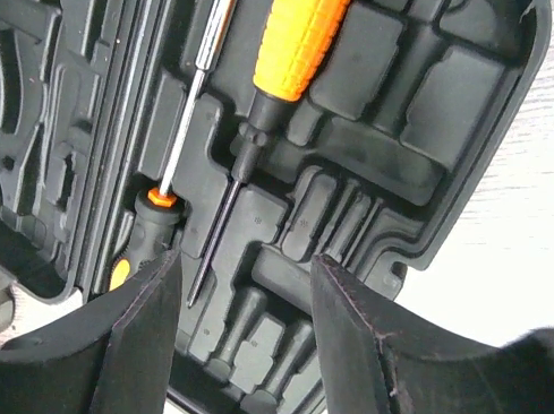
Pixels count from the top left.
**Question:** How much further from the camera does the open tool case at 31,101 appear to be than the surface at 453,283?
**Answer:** 2.1 in

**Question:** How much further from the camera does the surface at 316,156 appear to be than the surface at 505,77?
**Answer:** 1.9 in

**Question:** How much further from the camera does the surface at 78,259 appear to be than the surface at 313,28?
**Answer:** 3.3 in

